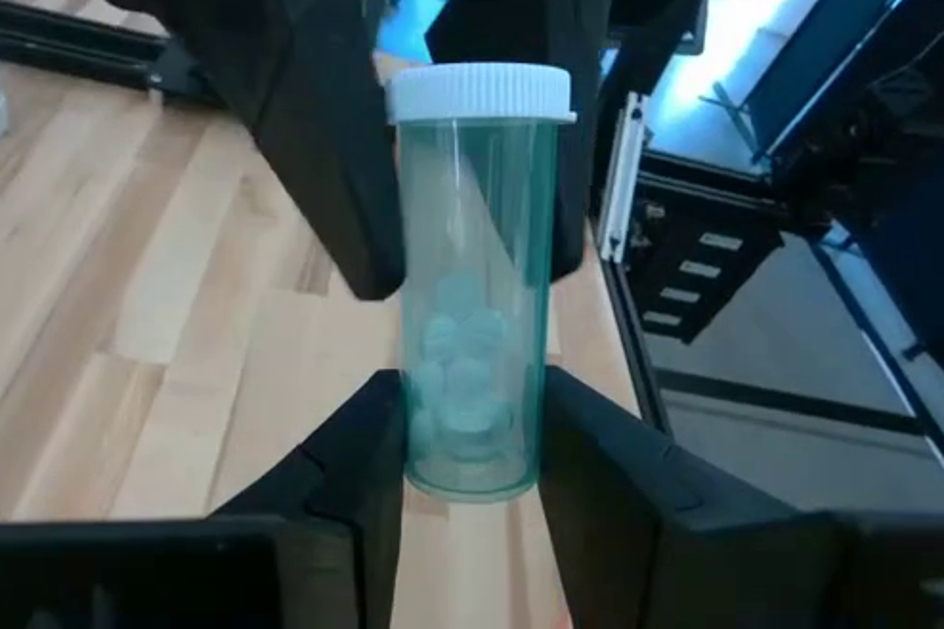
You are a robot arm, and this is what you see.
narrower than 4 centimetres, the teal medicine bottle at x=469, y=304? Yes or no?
yes
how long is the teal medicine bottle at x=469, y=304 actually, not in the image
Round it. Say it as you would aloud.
six centimetres
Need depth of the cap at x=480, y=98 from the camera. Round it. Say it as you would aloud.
eight centimetres
